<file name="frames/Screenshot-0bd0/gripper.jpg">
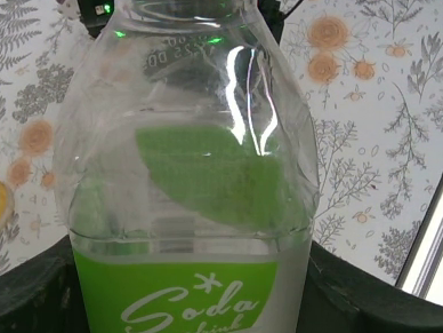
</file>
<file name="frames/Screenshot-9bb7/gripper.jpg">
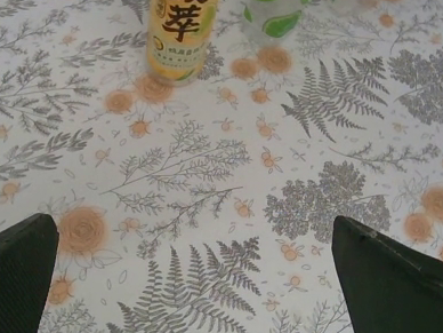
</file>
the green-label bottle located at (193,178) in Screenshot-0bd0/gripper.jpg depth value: 0.080 m
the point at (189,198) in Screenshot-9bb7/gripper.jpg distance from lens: 0.433 m
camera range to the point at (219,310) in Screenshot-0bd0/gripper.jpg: 0.090 m
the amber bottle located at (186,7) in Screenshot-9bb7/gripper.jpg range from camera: 0.377 m
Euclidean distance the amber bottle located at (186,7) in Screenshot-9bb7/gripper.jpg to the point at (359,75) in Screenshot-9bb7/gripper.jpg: 0.254 m
